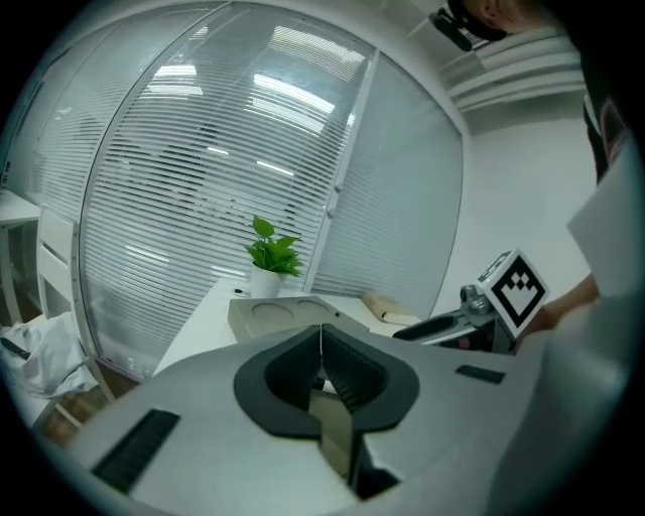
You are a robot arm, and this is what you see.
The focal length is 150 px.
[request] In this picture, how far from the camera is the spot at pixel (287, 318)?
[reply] 27.2 cm
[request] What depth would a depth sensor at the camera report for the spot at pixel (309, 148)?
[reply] 51.8 cm
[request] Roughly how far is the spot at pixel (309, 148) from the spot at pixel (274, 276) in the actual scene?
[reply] 49.7 cm
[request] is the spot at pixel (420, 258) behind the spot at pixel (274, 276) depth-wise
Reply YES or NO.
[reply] YES
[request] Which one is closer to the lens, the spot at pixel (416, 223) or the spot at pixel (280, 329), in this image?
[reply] the spot at pixel (280, 329)
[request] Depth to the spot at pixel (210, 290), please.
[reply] 35.5 cm
